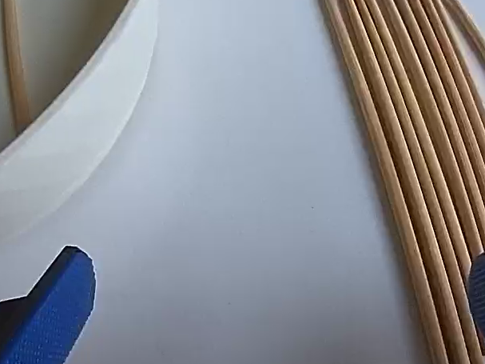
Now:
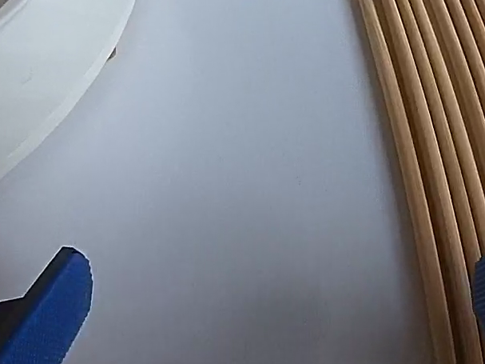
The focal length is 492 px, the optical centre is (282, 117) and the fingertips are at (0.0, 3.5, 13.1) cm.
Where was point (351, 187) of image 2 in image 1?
[341, 202]
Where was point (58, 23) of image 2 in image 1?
[113, 85]
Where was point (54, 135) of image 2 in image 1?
[93, 171]
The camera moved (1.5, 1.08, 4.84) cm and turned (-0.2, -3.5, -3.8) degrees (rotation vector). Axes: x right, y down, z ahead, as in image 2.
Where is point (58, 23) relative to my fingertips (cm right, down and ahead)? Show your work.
Same point in image 1: (113, 85)
Lens distortion: too large to triangulate
Depth ≈ 13.3 cm
Right of the camera ≈ -6.6 cm
Down from the camera ≈ -2.8 cm
From the fingertips = (right, down, depth) − fingertips = (-6.6, -2.8, 13.3) − (0.0, 3.5, 13.1) = (-6.6, -6.3, 0.2) cm
Is that point where the fingertips would close? no
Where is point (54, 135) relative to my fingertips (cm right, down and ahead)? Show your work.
Same point in image 1: (93, 171)
Lens distortion: too large to triangulate
Depth ≈ 18.8 cm
Right of the camera ≈ -9.4 cm
Down from the camera ≈ 0.7 cm
From the fingertips = (right, down, depth) − fingertips = (-9.4, 0.7, 18.8) − (0.0, 3.5, 13.1) = (-9.4, -2.8, 5.7) cm
Is that point where the fingertips would close? no
